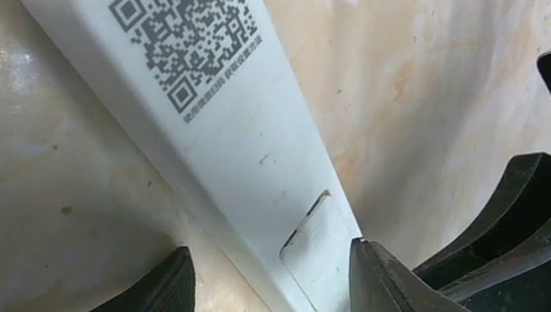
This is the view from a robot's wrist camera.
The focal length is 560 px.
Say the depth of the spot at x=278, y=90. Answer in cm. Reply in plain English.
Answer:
The distance from the camera to the spot at x=278, y=90 is 12.7 centimetres.
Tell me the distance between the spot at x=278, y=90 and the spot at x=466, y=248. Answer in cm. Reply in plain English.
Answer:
The vector from the spot at x=278, y=90 to the spot at x=466, y=248 has a length of 12.3 centimetres.
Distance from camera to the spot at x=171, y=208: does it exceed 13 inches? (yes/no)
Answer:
No
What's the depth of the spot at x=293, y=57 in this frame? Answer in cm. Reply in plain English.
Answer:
The spot at x=293, y=57 is at a depth of 16.1 centimetres.
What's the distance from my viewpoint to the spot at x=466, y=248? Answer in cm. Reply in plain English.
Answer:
The camera sees the spot at x=466, y=248 at a depth of 21.2 centimetres.
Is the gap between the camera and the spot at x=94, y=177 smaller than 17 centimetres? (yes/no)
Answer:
Yes
